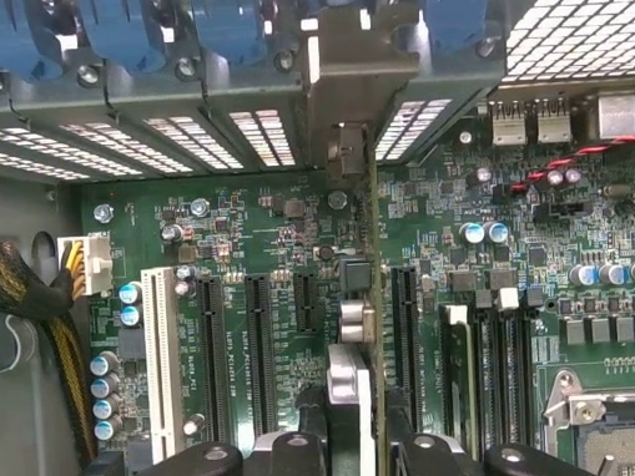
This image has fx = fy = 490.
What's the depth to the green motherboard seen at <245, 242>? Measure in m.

Its depth is about 0.212 m.

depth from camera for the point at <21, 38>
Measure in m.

0.089 m, roughly.

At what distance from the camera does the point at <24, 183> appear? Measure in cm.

I'd estimate 18.4 cm.

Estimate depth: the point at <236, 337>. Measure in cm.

21.1 cm, roughly.

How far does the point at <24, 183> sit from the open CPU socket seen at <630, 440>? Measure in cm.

Approximately 26.8 cm.

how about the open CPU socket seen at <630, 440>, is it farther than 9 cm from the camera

Yes.

